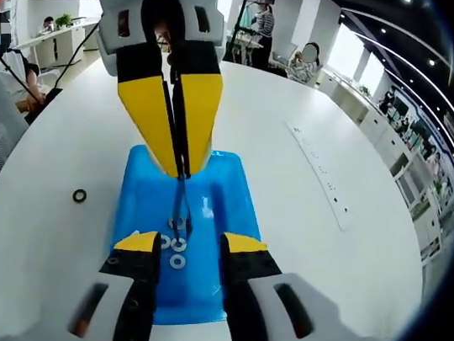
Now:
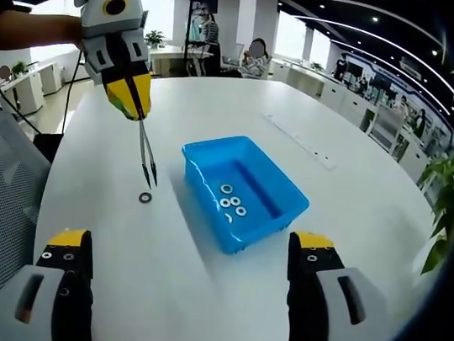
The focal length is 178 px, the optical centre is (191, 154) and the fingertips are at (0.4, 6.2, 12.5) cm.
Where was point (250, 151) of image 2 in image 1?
[233, 178]
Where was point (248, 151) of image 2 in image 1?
[232, 177]
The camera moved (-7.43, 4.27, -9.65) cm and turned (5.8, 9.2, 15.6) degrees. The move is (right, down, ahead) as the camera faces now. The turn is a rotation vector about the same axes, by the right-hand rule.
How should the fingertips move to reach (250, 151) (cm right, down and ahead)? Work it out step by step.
Same point in image 1: (233, 178)
Lens distortion: small
With the camera's turn undone = (233, 178) rotated by (-5.8, -9.2, -15.6) degrees = (212, 187)
Disparity in x = 212 − 250 = -38 px
Pixels from centre = 212 − 191 = 21 px
Depth = (focal length × move right − pixels from centre × move ahead) ÷ disparity = (178 × (-7.43) − 21 × (-9.65)) ÷ (-38) = (-1322.54 − (-202.65)) ÷ (-38) = -1119.89 ÷ (-38) = 29.5 cm
Right of the camera ≈ 10.0 cm
Down from the camera ≈ -0.4 cm
From the fingertips = (right, down, depth) − fingertips = (10.0, -0.4, 29.5) − (0.4, 6.2, 12.5) = (9.6, -6.6, 17.0) cm
Between the fingers? no
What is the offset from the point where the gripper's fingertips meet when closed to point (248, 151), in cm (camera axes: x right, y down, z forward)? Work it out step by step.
Same point in image 1: (232, 177)
Lens distortion: small
With the camera's turn undone = (232, 177) rotated by (-5.8, -9.2, -15.6) degrees = (210, 187)
Disparity in x = 210 − 248 = -38 px
Pixels from centre = 210 − 191 = 19 px
Depth = (focal length × move right − pixels from centre × move ahead) ÷ disparity = (178 × (-7.43) − 19 × (-9.65)) ÷ (-38) = (-1322.54 − (-183.35)) ÷ (-38) = -1139.19 ÷ (-38) = 30.0 cm
Right of the camera ≈ 9.9 cm
Down from the camera ≈ -0.4 cm
From the fingertips = (right, down, depth) − fingertips = (9.9, -0.4, 30.0) − (0.4, 6.2, 12.5) = (9.5, -6.6, 17.5) cm
Between the fingers? no
